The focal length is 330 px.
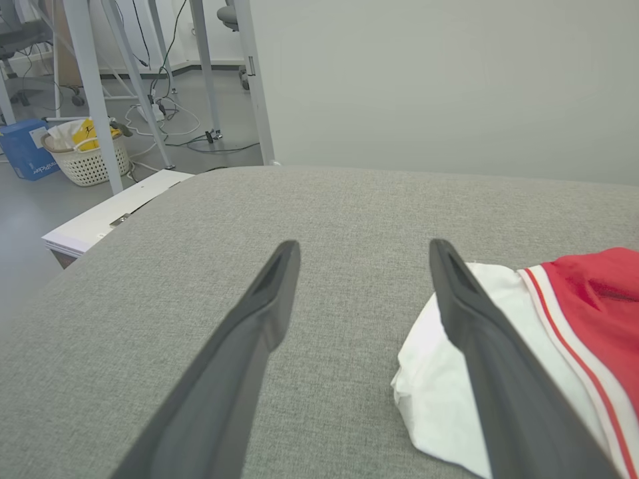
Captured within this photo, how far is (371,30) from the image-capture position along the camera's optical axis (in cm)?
51.8

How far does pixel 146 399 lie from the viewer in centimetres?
19.9

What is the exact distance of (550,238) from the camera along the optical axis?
26.6cm

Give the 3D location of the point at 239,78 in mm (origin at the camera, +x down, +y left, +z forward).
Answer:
(-1323, 653, 2665)

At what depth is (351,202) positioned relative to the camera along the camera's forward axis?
342mm

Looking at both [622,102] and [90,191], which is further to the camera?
[90,191]

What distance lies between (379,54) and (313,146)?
0.225 meters

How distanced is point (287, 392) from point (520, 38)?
0.583 metres

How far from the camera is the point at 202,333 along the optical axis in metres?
0.230

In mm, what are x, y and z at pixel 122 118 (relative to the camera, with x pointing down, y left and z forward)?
(-707, 1141, 1943)

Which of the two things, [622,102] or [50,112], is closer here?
[622,102]

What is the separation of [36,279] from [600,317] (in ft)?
3.778

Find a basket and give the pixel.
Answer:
(88,157)

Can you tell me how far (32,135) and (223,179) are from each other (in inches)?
51.91

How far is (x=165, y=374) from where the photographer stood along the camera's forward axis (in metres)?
0.210

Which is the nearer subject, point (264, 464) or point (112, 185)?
point (264, 464)

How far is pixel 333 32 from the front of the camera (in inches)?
21.22

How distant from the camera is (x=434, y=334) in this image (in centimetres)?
19.9
